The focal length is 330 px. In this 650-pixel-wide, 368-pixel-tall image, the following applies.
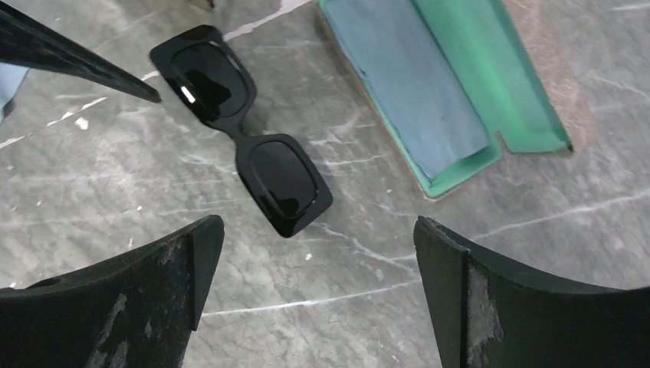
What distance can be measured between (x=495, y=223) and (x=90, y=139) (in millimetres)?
297

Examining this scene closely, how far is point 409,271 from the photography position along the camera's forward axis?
0.25 m

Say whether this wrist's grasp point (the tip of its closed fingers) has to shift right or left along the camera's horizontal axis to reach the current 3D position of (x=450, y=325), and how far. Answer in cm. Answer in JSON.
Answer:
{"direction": "right", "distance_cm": 4.3}

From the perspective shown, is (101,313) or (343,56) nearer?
(101,313)

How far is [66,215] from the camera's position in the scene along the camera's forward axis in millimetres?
223

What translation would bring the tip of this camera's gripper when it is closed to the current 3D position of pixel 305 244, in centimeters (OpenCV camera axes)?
(-1.3, 2.7, 9.2)

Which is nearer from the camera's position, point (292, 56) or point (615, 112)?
point (292, 56)

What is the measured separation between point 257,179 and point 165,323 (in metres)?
0.12

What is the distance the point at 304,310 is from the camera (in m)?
0.24

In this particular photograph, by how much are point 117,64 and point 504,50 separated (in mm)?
244

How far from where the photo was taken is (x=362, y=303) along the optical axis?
0.811 ft

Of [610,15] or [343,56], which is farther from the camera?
[610,15]

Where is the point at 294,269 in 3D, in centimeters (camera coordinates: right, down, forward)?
(-2.6, 6.3, 24.1)

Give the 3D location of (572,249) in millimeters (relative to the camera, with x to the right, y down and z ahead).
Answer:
(193, 54, 263)

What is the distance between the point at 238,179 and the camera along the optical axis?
0.23 metres

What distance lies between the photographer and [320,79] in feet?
0.77

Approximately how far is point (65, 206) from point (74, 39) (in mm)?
112

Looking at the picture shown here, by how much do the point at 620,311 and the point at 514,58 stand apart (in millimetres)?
169

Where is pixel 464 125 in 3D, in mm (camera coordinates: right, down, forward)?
(94, -40, 232)

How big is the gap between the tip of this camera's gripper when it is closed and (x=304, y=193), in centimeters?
7.4

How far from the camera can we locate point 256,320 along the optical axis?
0.24m

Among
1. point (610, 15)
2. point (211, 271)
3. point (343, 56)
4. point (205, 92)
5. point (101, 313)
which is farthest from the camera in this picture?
point (610, 15)

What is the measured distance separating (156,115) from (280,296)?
0.15 metres

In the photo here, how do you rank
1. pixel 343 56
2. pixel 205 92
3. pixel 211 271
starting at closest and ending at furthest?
pixel 211 271 < pixel 205 92 < pixel 343 56

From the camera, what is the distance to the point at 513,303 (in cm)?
6.9

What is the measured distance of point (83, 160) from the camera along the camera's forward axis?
0.730 ft

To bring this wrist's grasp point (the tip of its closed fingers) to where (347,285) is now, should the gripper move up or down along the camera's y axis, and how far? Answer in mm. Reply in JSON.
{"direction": "down", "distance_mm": 57}
